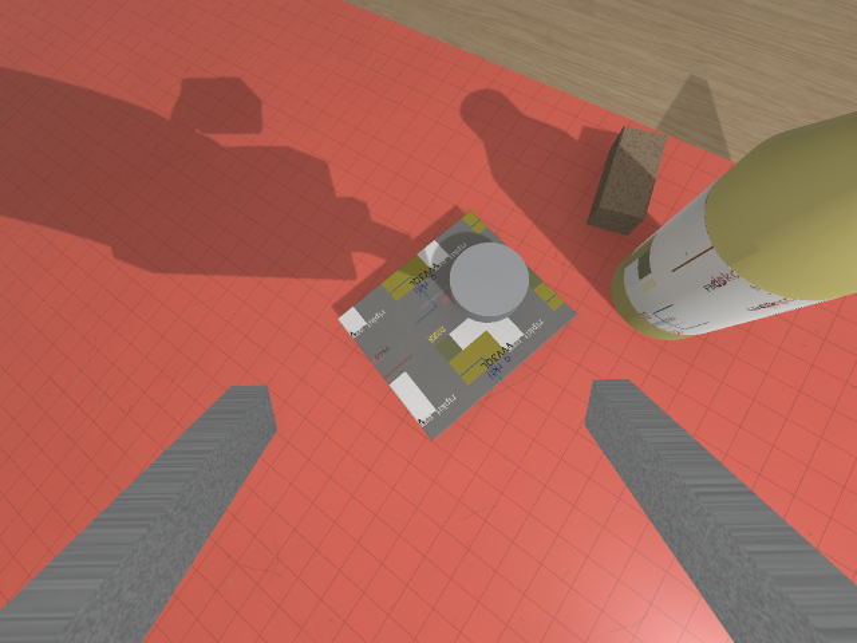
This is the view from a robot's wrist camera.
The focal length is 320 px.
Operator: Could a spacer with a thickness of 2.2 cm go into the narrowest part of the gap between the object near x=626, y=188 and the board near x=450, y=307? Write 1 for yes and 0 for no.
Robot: 1
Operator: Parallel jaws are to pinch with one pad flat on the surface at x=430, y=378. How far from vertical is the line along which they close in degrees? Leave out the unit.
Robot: 0
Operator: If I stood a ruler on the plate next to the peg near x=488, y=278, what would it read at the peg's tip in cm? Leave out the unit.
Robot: 1.4
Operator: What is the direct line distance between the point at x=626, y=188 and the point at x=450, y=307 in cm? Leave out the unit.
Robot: 11.2
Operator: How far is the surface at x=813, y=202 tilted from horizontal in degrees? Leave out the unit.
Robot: 60
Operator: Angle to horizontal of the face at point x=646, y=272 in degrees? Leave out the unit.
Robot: 90
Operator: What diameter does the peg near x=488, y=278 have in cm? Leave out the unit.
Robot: 3.9
